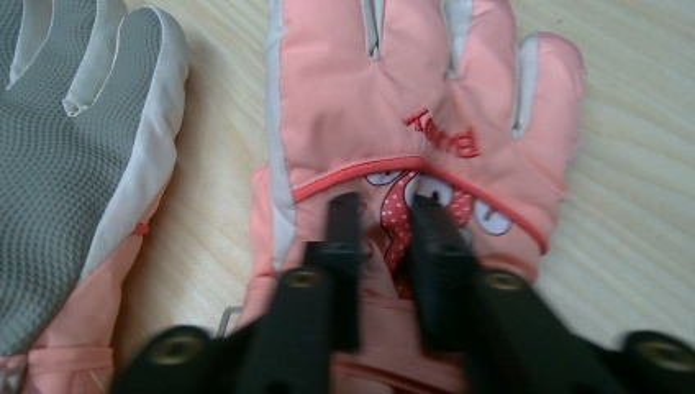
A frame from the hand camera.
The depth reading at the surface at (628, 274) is 4.7 inches.
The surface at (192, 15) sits 6.6 inches from the camera.
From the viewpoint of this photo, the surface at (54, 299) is 4.3 inches away.
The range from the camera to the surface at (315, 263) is 3.1 inches.
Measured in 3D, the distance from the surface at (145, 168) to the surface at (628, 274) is 6.8 inches.
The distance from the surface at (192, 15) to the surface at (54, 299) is 5.2 inches.
